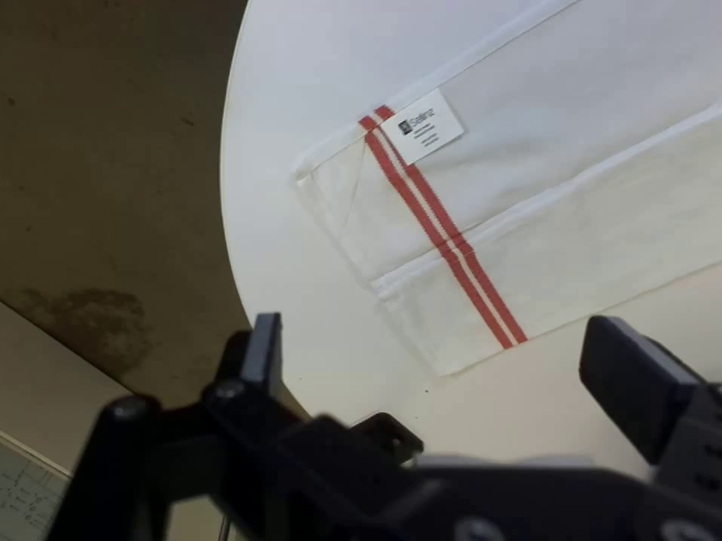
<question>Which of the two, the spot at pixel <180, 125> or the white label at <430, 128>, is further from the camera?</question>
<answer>spot at pixel <180, 125></answer>
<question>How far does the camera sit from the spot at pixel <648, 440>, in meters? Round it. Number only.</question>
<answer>0.14</answer>
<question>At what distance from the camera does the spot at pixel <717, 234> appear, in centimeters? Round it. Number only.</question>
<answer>49</answer>
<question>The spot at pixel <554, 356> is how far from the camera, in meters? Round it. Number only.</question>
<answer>0.57</answer>
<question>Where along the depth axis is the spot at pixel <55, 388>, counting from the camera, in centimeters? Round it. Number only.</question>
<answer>153</answer>
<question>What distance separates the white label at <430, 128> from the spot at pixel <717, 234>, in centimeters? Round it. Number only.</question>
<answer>27</answer>
